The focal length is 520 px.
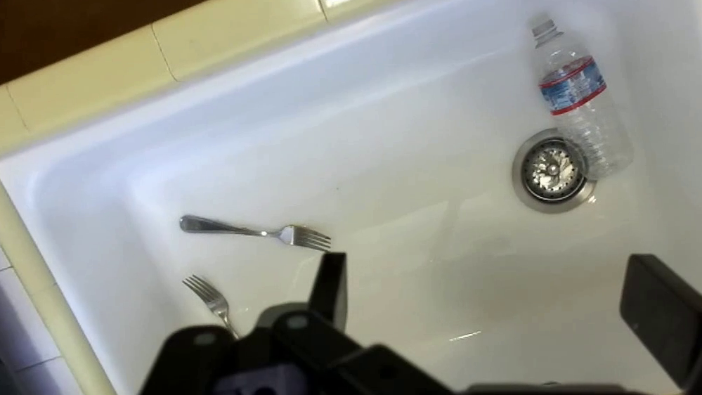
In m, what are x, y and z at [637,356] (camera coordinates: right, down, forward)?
(0.401, 0.223, 0.689)

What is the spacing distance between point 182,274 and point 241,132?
0.734 feet

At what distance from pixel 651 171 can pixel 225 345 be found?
2.121ft

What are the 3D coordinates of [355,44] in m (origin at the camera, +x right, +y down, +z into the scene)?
(0.005, -0.149, 0.510)

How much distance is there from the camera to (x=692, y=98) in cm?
51.0

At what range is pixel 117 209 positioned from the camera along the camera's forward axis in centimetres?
68.7

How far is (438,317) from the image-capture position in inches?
28.25

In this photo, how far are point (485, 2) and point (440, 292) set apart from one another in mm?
382

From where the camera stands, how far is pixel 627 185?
2.115ft

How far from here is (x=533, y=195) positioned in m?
0.669

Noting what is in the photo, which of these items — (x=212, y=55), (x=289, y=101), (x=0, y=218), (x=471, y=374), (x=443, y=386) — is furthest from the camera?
(x=471, y=374)

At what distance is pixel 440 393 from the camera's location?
0.083 metres

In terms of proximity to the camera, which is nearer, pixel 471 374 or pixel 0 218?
pixel 0 218

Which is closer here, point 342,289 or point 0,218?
point 342,289

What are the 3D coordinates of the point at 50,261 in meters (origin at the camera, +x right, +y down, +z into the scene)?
(-0.325, 0.070, 0.581)

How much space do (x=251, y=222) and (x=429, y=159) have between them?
0.841 feet

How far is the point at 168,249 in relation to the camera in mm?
733

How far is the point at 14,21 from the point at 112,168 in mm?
1190

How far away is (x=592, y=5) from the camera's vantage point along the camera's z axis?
583 mm

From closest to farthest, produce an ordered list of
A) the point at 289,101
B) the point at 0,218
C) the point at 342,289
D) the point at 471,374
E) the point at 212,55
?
the point at 342,289 → the point at 212,55 → the point at 0,218 → the point at 289,101 → the point at 471,374

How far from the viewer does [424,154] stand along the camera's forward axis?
67.4 cm

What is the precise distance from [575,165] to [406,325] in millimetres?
317

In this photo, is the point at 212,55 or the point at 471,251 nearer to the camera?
the point at 212,55
